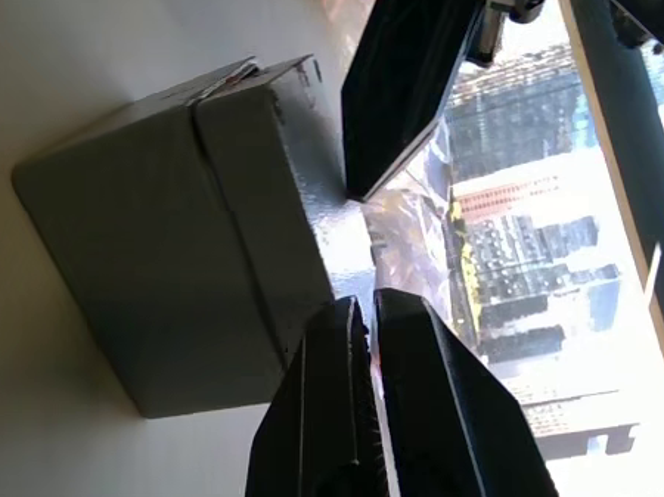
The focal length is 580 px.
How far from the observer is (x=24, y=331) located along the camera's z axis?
0.100 meters

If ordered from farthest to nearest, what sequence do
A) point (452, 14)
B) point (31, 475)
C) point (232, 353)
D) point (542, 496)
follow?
point (452, 14), point (232, 353), point (31, 475), point (542, 496)

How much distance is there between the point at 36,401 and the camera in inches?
3.90

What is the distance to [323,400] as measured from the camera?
72 millimetres

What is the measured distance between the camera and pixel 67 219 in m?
0.110

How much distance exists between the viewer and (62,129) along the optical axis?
0.398ft

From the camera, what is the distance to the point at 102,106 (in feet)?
0.451

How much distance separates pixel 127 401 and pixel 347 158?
0.262 ft

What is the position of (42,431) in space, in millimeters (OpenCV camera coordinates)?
(-52, 33, 99)

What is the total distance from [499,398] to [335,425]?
20mm

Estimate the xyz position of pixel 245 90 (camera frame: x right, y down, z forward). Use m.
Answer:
(-0.015, -0.027, 0.098)

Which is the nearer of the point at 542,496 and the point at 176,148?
the point at 542,496

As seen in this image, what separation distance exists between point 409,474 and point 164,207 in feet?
0.229

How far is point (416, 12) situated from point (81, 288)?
106 millimetres

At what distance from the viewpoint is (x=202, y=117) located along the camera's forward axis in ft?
0.334

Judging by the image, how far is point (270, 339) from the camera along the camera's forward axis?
0.120 meters

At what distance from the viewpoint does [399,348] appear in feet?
0.252

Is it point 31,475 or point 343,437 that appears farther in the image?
point 31,475

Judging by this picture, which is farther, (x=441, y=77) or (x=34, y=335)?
(x=441, y=77)

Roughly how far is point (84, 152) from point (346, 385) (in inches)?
2.66

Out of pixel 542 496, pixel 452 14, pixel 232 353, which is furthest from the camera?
pixel 452 14

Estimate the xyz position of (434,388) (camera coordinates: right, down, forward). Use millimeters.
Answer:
(12, 17, 70)
